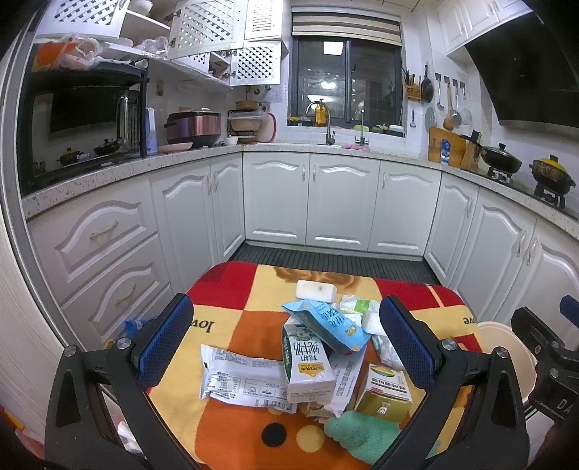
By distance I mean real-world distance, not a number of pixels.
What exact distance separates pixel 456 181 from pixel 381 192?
20.59 inches

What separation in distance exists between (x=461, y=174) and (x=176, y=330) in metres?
1.404

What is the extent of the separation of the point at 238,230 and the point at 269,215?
24.0cm

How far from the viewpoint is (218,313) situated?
14.13 inches

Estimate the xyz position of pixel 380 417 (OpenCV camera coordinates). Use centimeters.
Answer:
(8.9, 17.1, 14.5)

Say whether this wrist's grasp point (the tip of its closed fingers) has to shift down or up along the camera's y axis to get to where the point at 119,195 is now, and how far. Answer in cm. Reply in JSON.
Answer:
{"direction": "up", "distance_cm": 15.2}

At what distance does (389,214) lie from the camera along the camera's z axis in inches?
55.44

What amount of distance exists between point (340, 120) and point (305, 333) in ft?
6.612

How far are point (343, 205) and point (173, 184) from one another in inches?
41.77

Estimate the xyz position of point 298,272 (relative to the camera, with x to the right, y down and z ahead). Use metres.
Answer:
(0.027, 0.077, 0.482)

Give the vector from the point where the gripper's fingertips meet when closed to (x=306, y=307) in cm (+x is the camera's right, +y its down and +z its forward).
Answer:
(2.6, 5.5, 14.1)

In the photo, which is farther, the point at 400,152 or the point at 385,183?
the point at 400,152

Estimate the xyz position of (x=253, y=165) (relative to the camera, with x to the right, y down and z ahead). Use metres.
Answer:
(-0.220, -0.477, 1.442)

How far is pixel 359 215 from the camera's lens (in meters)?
1.454

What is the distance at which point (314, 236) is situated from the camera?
5.197ft

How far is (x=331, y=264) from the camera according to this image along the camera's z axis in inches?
58.37

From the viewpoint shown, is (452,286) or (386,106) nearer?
(452,286)

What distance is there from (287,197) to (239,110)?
2.969 feet

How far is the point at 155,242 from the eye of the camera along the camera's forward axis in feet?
2.276

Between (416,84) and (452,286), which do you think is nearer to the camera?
(452,286)

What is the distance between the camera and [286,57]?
1514 mm

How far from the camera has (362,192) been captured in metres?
1.384

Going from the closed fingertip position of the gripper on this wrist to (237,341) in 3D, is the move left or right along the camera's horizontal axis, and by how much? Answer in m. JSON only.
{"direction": "left", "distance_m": 0.073}

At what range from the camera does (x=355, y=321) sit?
0.302m

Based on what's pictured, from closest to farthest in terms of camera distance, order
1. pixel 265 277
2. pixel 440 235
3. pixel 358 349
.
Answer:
1. pixel 358 349
2. pixel 265 277
3. pixel 440 235

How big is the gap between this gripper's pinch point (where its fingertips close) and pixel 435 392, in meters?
0.099

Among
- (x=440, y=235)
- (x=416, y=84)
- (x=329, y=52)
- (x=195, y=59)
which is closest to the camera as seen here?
(x=195, y=59)
